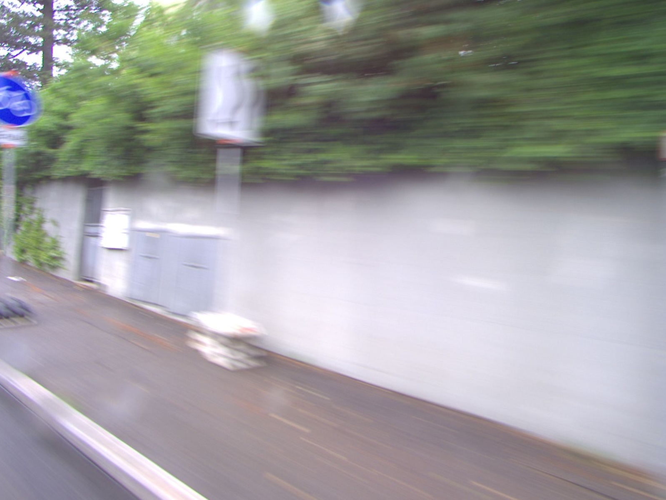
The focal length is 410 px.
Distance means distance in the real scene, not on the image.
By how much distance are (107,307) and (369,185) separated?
195 inches

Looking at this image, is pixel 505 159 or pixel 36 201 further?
pixel 36 201

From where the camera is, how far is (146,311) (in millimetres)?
6998

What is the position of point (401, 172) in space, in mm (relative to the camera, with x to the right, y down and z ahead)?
(737, -791, 4341)

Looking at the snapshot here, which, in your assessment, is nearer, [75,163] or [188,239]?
[188,239]

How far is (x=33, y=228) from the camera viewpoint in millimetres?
11263

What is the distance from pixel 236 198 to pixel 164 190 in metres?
1.90

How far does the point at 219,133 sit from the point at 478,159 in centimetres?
296

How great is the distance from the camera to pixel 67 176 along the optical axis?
32.2 ft

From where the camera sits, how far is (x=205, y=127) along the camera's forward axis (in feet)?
15.7

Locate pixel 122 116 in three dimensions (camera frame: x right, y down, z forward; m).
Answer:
(-3.02, -1.86, 6.20)

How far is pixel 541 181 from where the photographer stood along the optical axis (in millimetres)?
3509

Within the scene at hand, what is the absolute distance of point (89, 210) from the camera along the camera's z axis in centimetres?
931

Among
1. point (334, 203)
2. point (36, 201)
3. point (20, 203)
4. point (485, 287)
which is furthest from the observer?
point (20, 203)

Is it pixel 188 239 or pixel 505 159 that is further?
pixel 188 239

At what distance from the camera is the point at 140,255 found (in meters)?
7.46

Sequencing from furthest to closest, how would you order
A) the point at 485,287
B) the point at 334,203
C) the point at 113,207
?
the point at 113,207 → the point at 334,203 → the point at 485,287

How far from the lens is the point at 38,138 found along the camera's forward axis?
9.87m

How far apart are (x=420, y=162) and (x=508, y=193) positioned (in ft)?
2.81

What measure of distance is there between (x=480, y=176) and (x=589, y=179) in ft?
3.04

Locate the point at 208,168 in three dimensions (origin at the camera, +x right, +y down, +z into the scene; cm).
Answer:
(-170, -106, 579)

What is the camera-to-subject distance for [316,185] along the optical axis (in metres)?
5.04

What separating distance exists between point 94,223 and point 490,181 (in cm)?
859
